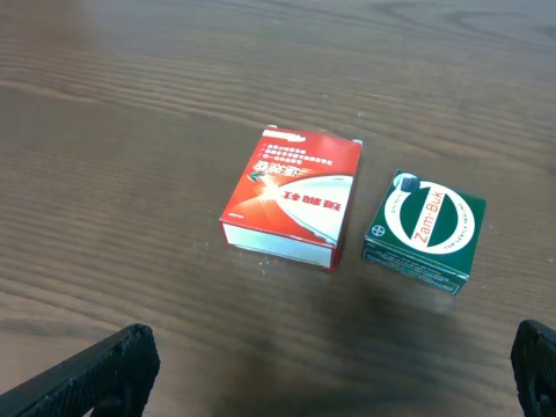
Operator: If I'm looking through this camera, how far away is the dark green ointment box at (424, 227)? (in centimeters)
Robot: 22.7 cm.
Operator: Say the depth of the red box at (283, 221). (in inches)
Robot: 8.7 in.
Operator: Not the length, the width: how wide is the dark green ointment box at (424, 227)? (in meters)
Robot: 0.061 m.
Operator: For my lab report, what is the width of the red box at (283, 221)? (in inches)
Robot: 2.7 in.
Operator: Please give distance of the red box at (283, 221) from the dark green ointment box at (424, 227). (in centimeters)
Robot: 8.5 cm.
